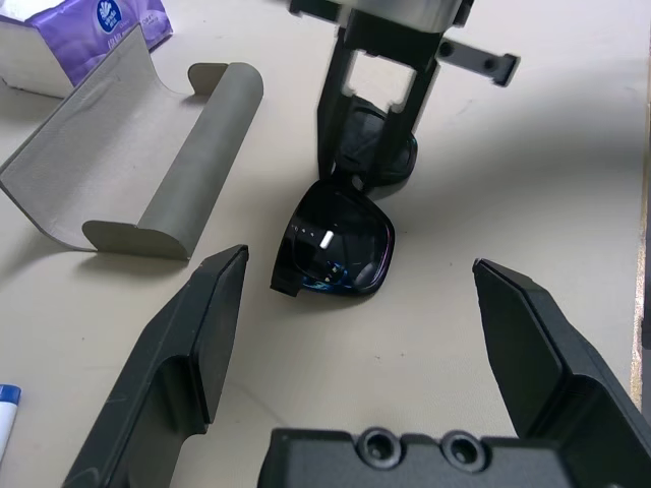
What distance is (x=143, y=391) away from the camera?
0.070 metres

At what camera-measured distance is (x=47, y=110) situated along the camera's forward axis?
0.321 metres

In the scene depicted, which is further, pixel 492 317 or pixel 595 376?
pixel 492 317

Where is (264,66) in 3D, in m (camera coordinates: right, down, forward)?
(-0.050, -0.152, 0.337)

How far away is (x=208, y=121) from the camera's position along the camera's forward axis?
25.1 centimetres

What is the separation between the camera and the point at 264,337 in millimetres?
192

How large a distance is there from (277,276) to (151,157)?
0.479 feet

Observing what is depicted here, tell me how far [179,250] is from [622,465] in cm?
19.8

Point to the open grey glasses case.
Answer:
[154,153]

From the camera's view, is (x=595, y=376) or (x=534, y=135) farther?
(x=534, y=135)

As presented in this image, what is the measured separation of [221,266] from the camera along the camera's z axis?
0.107 meters

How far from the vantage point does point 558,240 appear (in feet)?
0.692

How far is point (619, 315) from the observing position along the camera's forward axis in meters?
0.182

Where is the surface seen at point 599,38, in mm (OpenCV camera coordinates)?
(225, -170, 324)

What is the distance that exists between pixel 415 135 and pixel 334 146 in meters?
0.072

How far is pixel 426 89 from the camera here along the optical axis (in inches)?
8.07

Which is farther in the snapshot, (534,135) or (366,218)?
(534,135)

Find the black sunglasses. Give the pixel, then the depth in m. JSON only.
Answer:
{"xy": [336, 249], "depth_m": 0.202}

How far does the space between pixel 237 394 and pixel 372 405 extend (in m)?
0.059
